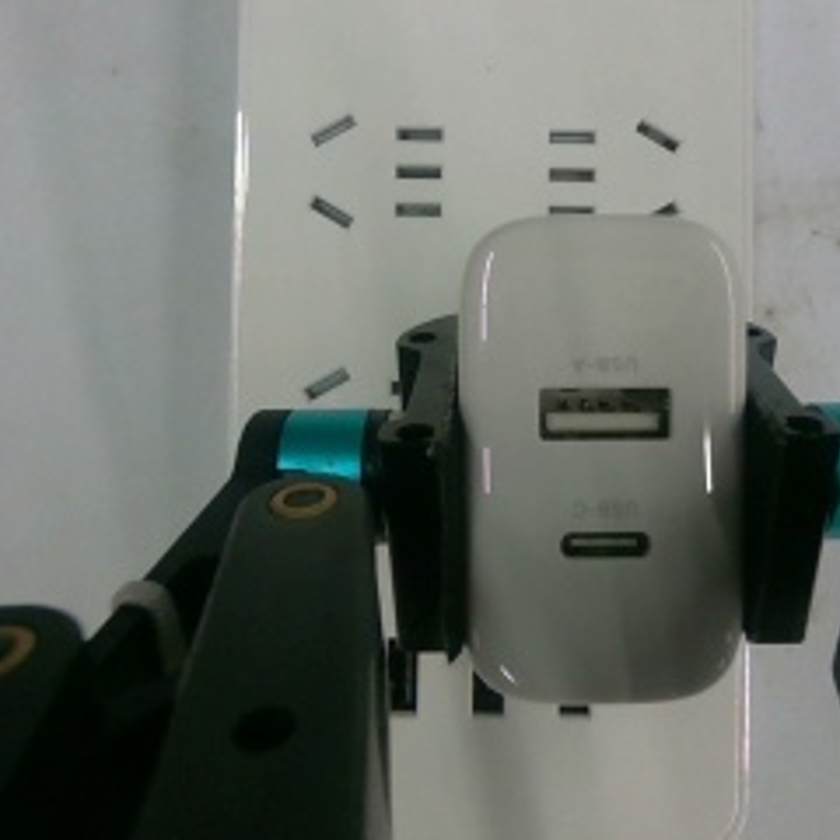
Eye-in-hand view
would the adapter at (603, 323) be more than 2.2 cm across Yes.
hey which is further back, the adapter at (603, 323) or the power strip at (449, 117) The power strip is further.
Along its longest axis, how long is the adapter at (603, 323)? Answer in centimetres. Round it. close to 6 cm
In three-dimensional space, how far apart are the power strip at (449, 117) and the adapter at (603, 323)? Answer in centimetres. Round it. I'd say 5 cm.
